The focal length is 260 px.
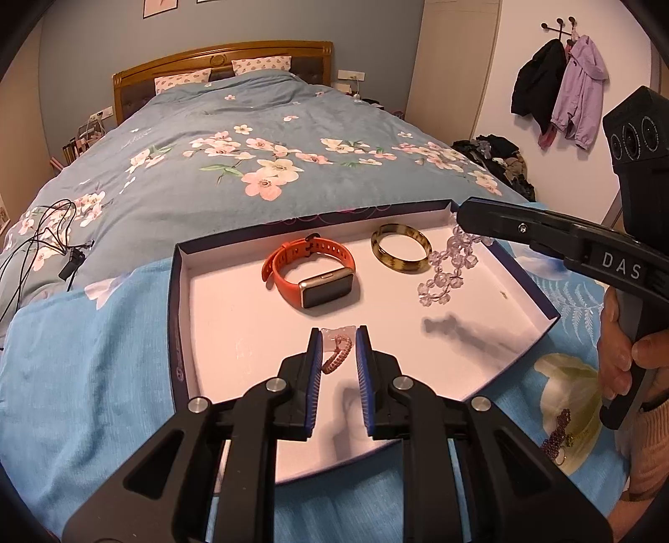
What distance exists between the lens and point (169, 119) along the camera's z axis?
77.0cm

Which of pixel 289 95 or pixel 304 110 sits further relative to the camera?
pixel 289 95

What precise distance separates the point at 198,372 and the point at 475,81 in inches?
87.94

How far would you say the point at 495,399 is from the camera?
14.9 cm

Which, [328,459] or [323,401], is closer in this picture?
[328,459]

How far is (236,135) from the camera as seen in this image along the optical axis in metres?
0.625

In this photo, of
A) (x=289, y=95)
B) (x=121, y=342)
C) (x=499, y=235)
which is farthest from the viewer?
(x=289, y=95)

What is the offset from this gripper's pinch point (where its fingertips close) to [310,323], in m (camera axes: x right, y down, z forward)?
(-0.019, 0.005, 0.053)

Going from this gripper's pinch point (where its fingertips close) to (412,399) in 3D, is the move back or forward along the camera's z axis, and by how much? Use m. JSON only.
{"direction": "back", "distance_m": 0.061}

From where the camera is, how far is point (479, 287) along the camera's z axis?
0.227 metres

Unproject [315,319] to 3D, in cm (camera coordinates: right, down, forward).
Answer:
(-1.6, 3.7, 18.7)

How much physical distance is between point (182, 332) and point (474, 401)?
17.3 centimetres

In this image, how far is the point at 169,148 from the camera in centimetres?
50.4

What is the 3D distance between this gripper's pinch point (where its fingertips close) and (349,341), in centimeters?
1.0

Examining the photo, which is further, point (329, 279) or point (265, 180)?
point (265, 180)

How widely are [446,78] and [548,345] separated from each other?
2.312m

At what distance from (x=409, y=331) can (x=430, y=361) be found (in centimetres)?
2.9

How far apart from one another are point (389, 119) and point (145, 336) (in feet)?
3.902

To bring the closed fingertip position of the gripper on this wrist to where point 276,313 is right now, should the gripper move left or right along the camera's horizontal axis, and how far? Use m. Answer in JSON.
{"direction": "left", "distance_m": 0.045}

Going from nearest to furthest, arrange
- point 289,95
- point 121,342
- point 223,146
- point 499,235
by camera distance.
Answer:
1. point 499,235
2. point 121,342
3. point 223,146
4. point 289,95

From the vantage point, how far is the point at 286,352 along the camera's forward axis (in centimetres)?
16.6

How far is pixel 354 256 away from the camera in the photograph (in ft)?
0.780

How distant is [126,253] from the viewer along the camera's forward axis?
11.26 inches

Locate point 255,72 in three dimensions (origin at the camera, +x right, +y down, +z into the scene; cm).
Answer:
(-56.6, -135.7, 132.1)

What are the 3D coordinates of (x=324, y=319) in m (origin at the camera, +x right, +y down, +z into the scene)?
(-0.010, 0.037, 0.187)

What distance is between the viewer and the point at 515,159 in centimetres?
123.9

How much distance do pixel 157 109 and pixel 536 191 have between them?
240.2 centimetres
